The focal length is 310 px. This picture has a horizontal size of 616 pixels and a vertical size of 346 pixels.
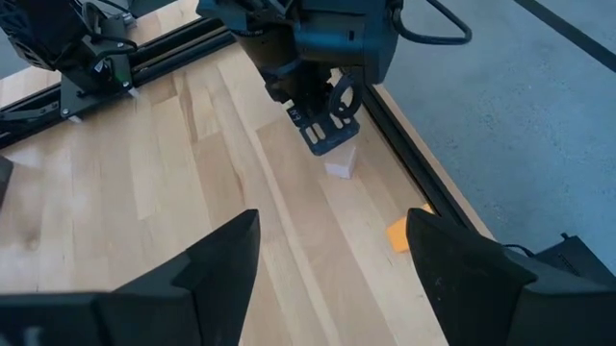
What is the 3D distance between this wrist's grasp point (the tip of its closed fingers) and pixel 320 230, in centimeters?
25.2

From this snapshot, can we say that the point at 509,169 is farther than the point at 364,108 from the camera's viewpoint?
Yes

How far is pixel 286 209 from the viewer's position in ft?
1.235

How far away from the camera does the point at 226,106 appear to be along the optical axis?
0.471 m

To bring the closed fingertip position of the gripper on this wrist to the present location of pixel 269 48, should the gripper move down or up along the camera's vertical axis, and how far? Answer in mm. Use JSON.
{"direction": "up", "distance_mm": 124}

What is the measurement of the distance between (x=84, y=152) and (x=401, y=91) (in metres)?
1.220

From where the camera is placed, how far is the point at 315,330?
313 millimetres

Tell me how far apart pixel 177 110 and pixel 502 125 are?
3.973 ft

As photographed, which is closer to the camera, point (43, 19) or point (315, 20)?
point (315, 20)

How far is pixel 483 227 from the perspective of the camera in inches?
12.40

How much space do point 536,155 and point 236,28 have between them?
4.149ft

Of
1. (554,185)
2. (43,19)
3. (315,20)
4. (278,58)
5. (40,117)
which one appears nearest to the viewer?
(315,20)

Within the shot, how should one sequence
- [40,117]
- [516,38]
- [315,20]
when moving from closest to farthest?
[315,20] < [40,117] < [516,38]

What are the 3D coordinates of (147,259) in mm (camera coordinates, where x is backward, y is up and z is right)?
(-382, -107, -198)

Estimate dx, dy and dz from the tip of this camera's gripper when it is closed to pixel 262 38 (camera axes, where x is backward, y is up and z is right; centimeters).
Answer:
(-14.4, 12.8, -4.8)

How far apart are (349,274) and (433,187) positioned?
131 millimetres

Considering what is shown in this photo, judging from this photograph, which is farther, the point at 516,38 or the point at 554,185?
the point at 516,38

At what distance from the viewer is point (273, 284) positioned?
340 millimetres

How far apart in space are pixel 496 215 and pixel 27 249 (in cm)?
121.9

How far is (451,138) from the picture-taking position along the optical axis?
48.41 inches

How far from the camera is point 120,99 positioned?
52.4 centimetres

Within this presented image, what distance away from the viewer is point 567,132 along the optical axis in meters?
1.153

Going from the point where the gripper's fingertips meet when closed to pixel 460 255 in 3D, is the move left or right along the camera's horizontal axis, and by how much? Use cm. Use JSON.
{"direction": "right", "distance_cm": 2.7}

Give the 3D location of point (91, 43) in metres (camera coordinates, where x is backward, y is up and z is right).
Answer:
(-0.495, 0.208, -0.347)

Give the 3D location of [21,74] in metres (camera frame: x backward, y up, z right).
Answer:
(-0.606, 0.193, -0.561)

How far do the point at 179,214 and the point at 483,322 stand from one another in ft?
1.285

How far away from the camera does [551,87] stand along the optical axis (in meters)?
1.245
